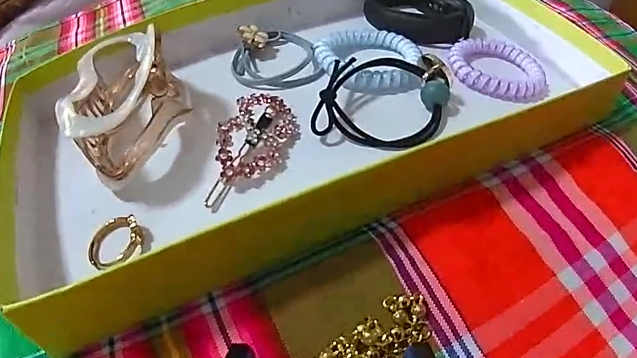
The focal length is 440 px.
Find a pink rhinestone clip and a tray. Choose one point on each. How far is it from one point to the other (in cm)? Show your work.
Pink rhinestone clip: at (268, 123), depth ≈ 18.0 cm
Tray: at (50, 200), depth ≈ 16.4 cm
Gap across the image ≈ 10.1 cm
Depth gap = 18.0 - 16.4 = 1.6 cm
Total distance = √(gap across the image² + depth gap²) = √(10.1² + 1.6²) = 10.2 cm
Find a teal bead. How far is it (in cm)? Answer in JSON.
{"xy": [434, 91], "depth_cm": 18.1}
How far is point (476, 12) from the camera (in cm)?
25.1
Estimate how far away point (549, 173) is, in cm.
17.0
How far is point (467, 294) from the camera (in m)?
0.137
